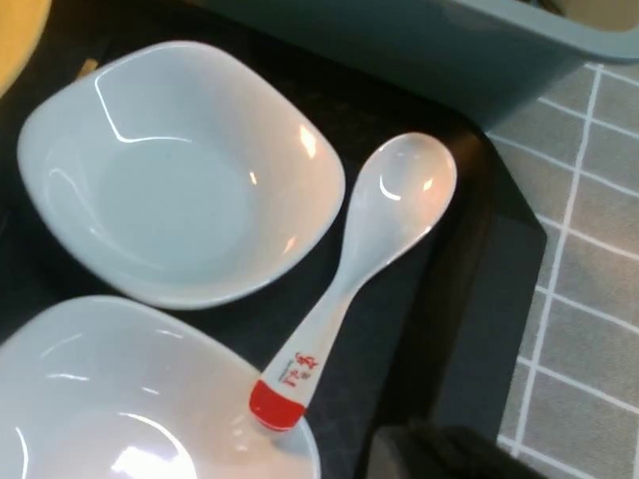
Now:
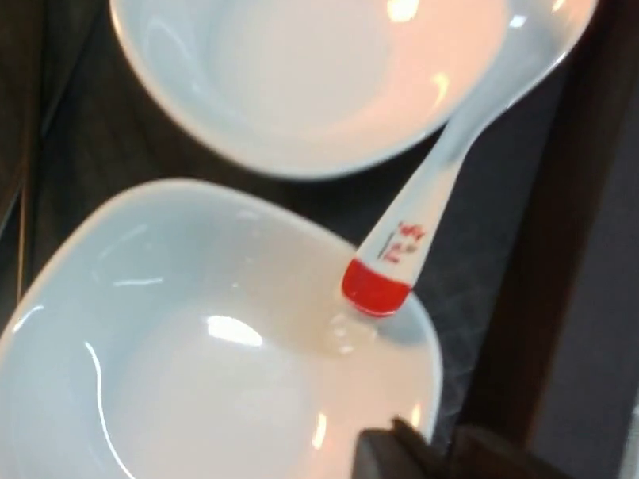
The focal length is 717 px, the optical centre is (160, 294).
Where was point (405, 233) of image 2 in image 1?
[301, 362]
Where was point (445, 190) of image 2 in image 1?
[334, 330]
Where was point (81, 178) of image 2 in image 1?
[23, 289]
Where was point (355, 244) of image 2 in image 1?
[258, 366]
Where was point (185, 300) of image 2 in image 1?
[107, 402]
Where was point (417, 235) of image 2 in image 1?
[310, 364]
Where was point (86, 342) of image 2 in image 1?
[16, 428]
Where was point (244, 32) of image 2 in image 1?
[174, 184]
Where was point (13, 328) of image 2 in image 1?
out of view
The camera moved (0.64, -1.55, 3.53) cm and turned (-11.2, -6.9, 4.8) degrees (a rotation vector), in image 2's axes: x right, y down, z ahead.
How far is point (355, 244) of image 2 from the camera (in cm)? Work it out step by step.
Match in image 1: (258, 366)
Lens distortion: small
Corrected for the turn = (258, 366) rotated by (11.2, 6.9, -4.8) degrees = (348, 213)
Parallax in y = 213 - 244 = -31 px
Pixels from centre = 213 - 294 = -81 px
Depth = (focal length * move down - pixels from centre * move ahead) / parallax = (717 * (-1.55) - (-81) * 3.53) / (-31) = (-1111.35 - (-285.93)) / (-31) = -825.42 / (-31) = 26.6 cm
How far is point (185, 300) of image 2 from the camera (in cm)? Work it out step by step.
Match in image 1: (107, 402)
Lens distortion: small
Corrected for the turn = (107, 402) rotated by (11.2, 6.9, -4.8) degrees = (197, 261)
Parallax in y = 261 - 300 = -39 px
Pixels from centre = 261 - 294 = -33 px
Depth = (focal length * move down - pixels from centre * move ahead) / parallax = (717 * (-1.55) - (-33) * 3.53) / (-39) = (-1111.35 - (-116.49)) / (-39) = -994.86 / (-39) = 25.5 cm
